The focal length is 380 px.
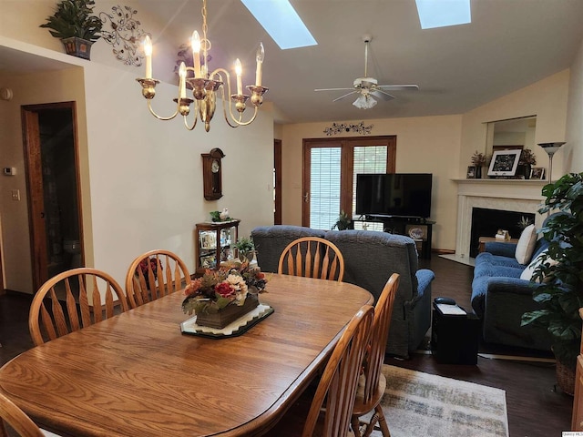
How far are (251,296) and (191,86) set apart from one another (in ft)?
3.48

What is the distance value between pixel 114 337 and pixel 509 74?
17.8 ft

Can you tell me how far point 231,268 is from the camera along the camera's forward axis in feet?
5.65

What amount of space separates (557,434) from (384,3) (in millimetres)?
3845

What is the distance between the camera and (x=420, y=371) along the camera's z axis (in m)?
2.72

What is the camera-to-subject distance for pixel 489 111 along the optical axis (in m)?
5.90

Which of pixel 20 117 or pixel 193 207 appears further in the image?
pixel 193 207

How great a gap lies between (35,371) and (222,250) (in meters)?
3.96

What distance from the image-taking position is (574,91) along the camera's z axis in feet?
14.2

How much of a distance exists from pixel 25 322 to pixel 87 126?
192 centimetres

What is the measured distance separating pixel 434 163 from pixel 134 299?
600 centimetres

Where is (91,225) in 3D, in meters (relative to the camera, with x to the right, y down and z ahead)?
(-1.93, 0.07, 3.65)

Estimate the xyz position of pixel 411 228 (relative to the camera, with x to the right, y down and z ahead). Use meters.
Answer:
(2.11, 0.18, 6.68)

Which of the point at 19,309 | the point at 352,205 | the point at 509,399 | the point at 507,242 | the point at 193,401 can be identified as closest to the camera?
the point at 193,401

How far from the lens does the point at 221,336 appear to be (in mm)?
1537

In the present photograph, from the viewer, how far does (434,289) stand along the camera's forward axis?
4.66 meters

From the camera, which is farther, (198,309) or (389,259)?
(389,259)

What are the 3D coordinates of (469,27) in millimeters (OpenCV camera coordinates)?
(1889, -2024, 4020)

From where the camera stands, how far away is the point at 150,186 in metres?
4.32

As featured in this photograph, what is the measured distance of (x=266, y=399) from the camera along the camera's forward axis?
1.12m

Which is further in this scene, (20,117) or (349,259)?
(20,117)

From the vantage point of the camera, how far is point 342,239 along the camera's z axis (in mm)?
2938

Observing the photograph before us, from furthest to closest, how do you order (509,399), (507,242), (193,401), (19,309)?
1. (507,242)
2. (19,309)
3. (509,399)
4. (193,401)
